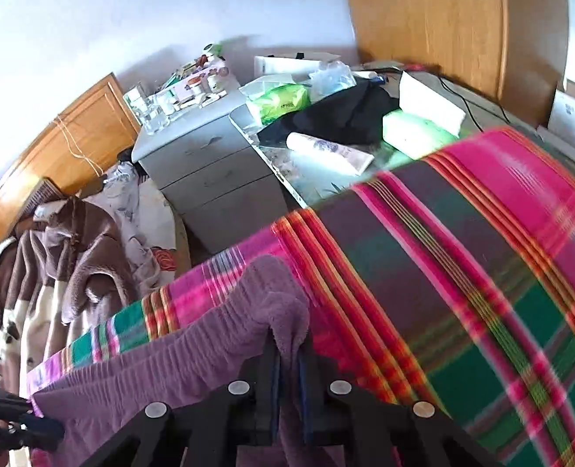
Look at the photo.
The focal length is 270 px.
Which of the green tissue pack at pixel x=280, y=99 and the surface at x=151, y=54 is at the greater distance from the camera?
The surface at x=151, y=54.
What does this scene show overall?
It shows a room with a striped plaid cover spread across a large surface and a purplish-grey cloth lying on it near the gripper. Behind it are a grey drawer unit and a glossy surface cluttered with packages and a black cloth or bag. Brown and purplish fabric hangs or is piled at the left.
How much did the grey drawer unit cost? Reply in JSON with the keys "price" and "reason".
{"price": null, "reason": "The photo can't show what the drawer unit cost."}
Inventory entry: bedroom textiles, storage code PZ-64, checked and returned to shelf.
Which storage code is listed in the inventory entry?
Storage code PZ-64
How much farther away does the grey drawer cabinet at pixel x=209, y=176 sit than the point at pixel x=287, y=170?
41.1 centimetres.
